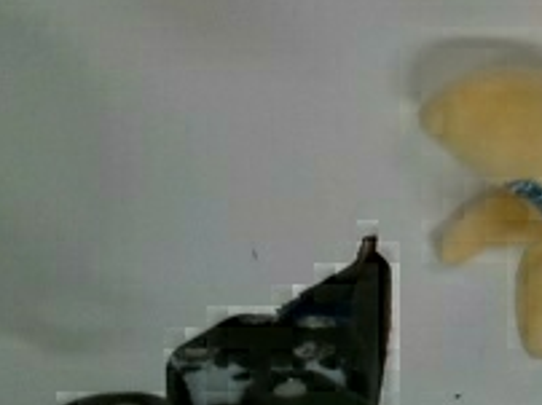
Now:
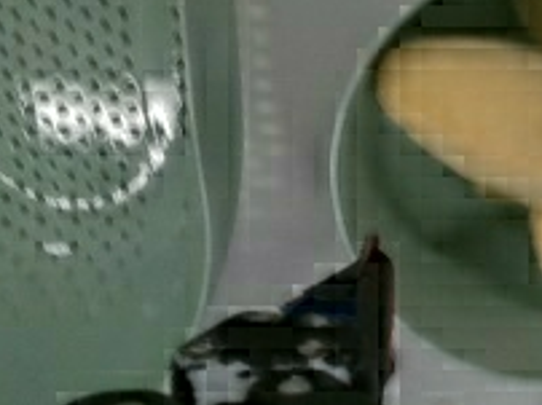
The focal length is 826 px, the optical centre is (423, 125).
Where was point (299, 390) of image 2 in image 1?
on the gripper
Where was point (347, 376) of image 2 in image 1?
on the gripper
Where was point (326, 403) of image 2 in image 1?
on the gripper
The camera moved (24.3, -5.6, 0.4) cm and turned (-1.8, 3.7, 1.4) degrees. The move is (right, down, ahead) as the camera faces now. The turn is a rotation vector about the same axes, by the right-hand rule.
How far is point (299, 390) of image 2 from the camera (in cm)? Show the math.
Same point in image 1: it moves with the camera, so can't triangulate
Estimated depth: about 9.9 cm
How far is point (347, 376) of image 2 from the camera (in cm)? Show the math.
Same point in image 1: it moves with the camera, so can't triangulate
Estimated depth: about 10.6 cm
